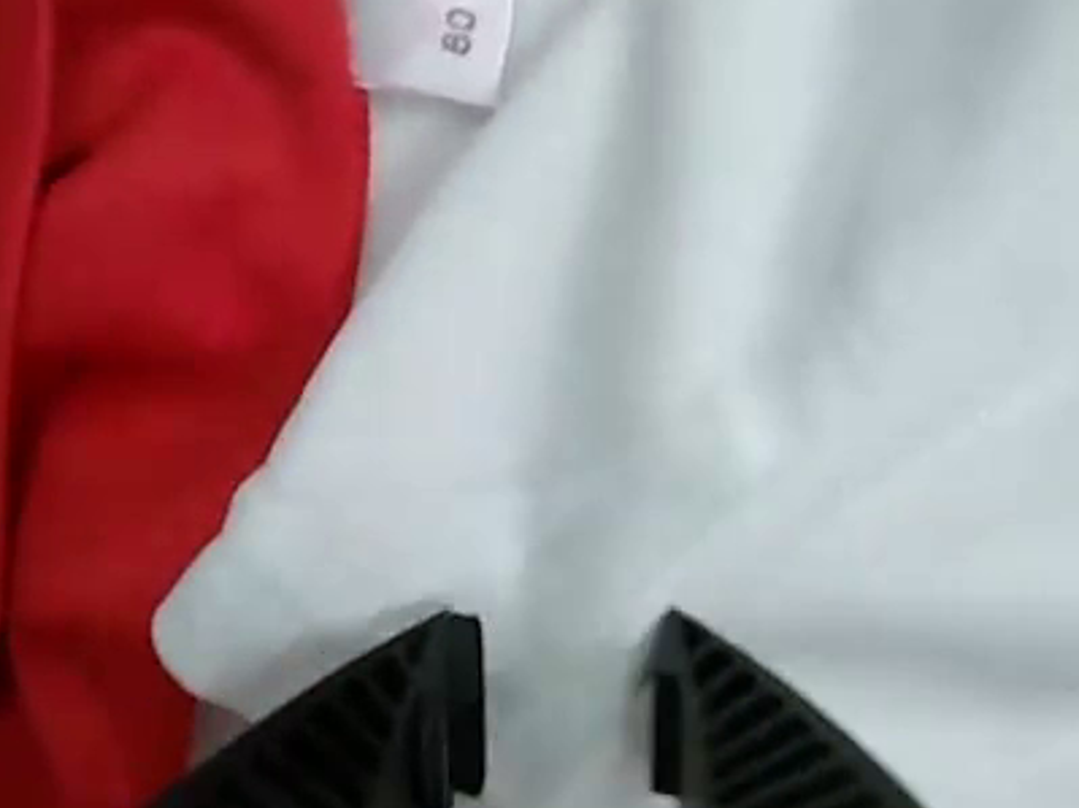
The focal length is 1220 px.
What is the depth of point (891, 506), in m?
0.138
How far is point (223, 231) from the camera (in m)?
0.129
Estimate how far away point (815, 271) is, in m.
0.130
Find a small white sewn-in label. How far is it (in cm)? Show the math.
Position in the image: (428, 14)
Opposite edges: (349, 6), (509, 30)
Size in the image = sqrt((509 - 349)^2 + (30 - 6)^2) = 162 px
Actual size: about 1.6 cm
Distance = focal length * actual size / size in the image = 1220 * 1.6 / 162 = 12.0 cm
